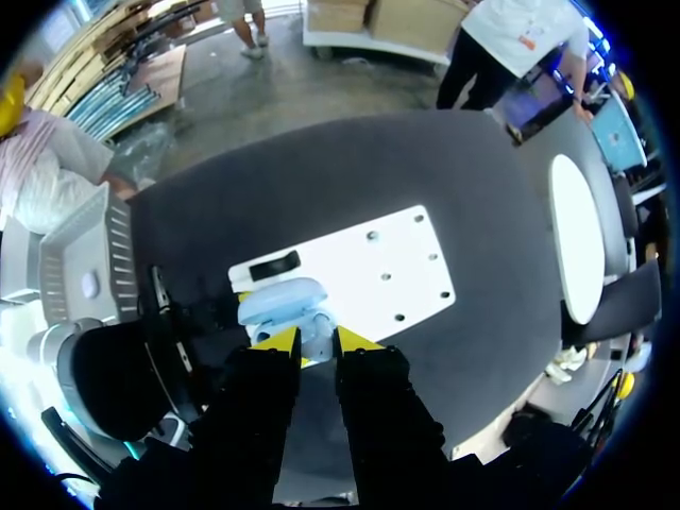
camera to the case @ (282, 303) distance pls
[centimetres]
Approx. 10.4 centimetres.
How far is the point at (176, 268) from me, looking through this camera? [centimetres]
Approx. 27.7 centimetres.
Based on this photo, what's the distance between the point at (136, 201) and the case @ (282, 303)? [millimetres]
Approx. 378 millimetres.
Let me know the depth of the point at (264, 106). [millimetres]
Approx. 1095 millimetres.
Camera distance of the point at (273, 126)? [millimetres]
Approx. 1072 millimetres.
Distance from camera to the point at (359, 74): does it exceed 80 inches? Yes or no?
No.
